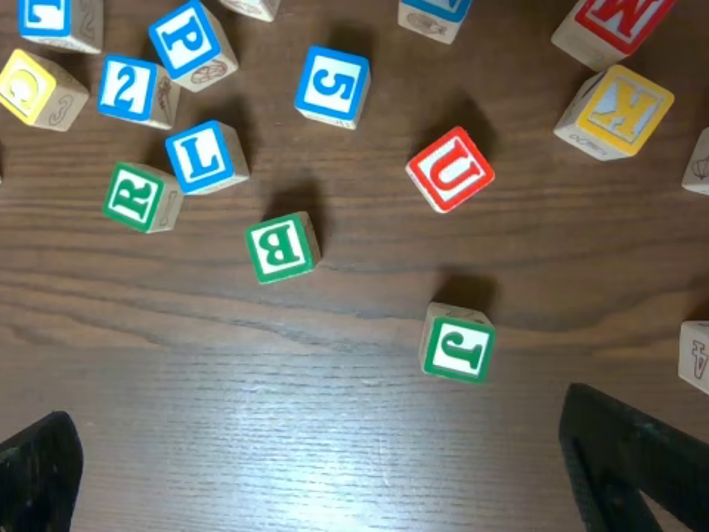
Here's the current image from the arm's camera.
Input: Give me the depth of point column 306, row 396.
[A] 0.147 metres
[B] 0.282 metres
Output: [B]
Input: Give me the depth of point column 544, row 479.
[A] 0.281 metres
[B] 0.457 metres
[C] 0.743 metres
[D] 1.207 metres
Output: [A]
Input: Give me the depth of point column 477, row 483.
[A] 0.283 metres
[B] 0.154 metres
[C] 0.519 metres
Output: [A]
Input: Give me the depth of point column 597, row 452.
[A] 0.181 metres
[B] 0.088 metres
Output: [B]
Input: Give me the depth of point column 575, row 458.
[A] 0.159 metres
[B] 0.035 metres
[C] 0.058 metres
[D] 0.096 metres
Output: [D]
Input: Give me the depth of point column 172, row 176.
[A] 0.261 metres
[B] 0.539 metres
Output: [A]
